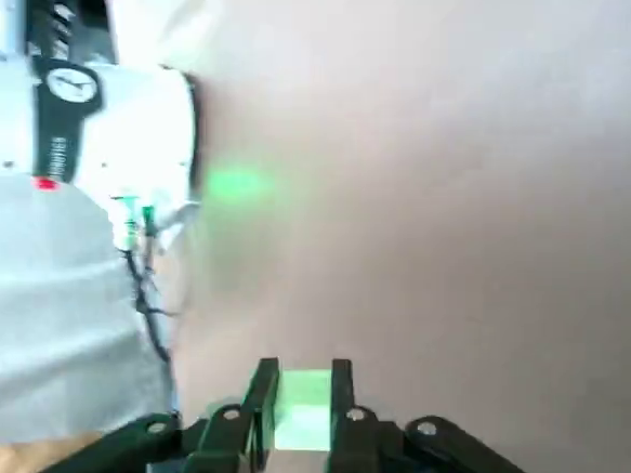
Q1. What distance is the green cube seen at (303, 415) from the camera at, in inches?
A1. 5.2

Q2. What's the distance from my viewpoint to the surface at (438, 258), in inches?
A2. 8.6

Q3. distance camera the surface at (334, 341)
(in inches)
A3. 11.4

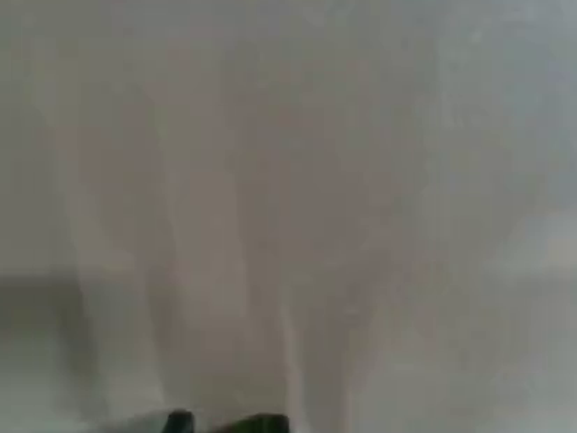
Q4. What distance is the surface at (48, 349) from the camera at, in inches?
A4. 5.7

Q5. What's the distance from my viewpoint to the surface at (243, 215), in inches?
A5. 5.4

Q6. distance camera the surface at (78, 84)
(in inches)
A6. 5.1

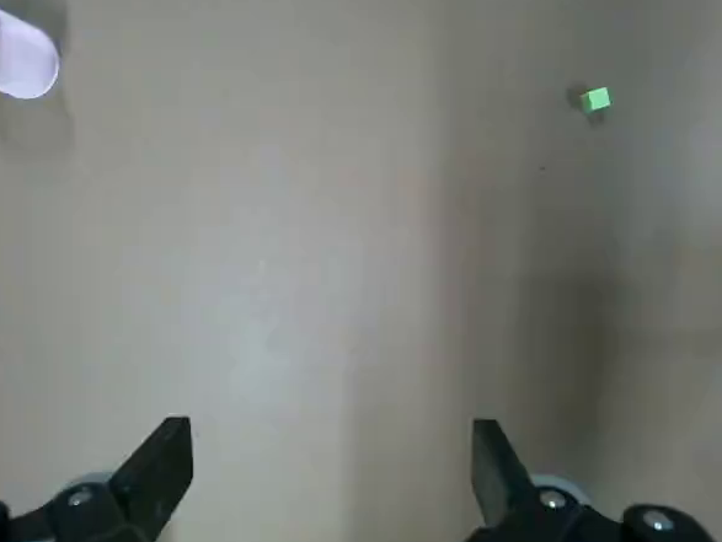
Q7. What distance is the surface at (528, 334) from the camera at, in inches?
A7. 22.9

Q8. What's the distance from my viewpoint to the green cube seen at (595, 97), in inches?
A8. 20.5

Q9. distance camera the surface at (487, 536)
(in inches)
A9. 3.1

